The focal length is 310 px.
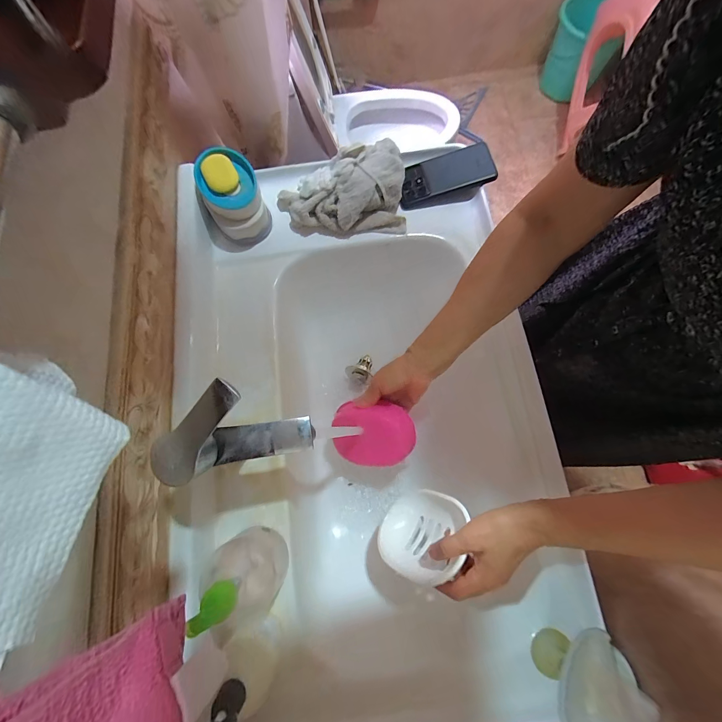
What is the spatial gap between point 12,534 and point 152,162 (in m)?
0.505

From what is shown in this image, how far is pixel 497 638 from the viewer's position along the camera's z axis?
0.388 metres

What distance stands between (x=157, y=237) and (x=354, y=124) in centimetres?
118.9

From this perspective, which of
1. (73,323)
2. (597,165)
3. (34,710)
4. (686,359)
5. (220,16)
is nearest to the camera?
(34,710)

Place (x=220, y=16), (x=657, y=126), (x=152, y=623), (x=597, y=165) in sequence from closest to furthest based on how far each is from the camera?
(x=152, y=623)
(x=657, y=126)
(x=597, y=165)
(x=220, y=16)

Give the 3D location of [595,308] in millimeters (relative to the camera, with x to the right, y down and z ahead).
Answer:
(362, -81, 477)

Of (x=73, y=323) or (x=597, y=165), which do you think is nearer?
(x=597, y=165)

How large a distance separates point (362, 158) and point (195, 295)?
0.353m

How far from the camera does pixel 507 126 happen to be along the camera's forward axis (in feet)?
5.402

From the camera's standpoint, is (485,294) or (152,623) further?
(485,294)

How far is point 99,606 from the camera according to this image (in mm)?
272

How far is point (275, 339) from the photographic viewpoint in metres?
0.554

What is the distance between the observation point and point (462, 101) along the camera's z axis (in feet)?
5.784

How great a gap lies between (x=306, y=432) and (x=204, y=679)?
7.64 inches

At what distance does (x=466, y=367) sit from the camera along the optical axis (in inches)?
18.91

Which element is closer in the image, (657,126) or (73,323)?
(657,126)

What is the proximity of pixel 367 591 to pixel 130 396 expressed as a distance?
0.419 m

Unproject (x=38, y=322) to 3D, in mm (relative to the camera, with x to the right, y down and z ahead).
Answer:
(-289, -35, 278)

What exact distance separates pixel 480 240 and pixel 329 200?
0.260 m

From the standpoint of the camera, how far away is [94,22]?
0.154m

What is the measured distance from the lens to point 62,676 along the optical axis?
0.131 metres

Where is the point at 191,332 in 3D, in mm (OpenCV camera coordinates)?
(-282, -47, 516)

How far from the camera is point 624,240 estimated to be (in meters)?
0.423
